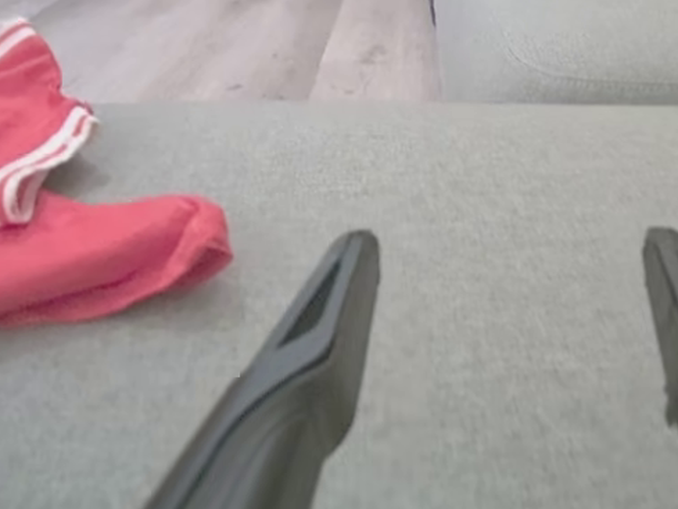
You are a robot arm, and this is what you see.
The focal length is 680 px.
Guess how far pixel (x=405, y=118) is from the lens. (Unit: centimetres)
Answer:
39.2 cm
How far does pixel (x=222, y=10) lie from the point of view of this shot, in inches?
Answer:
74.0 in
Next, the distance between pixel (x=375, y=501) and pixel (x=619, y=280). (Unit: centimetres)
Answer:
12.2 cm
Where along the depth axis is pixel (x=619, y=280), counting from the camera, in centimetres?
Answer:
24.2 cm
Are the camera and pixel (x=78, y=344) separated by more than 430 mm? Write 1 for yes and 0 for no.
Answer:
0
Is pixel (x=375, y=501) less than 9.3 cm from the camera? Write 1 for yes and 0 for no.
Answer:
0
